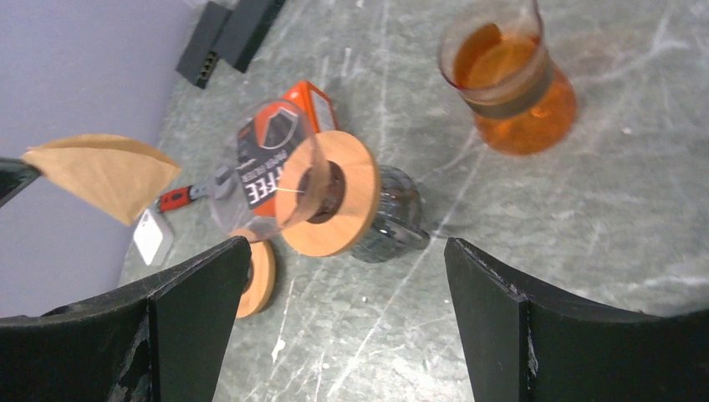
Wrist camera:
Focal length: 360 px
- the surface at (678, 251) depth: 10.6 in
- camera-to-surface at (430, 59) distance: 16.9 in
- farther from camera (the surface at (325, 268) vs the surface at (390, 182)): the surface at (325, 268)
- point-to-point distance the surface at (678, 251)–the surface at (325, 268): 13.5 in
- the surface at (430, 59) / the surface at (83, 130) distance: 27.0 in
- distance camera to the surface at (83, 130): 27.8 in
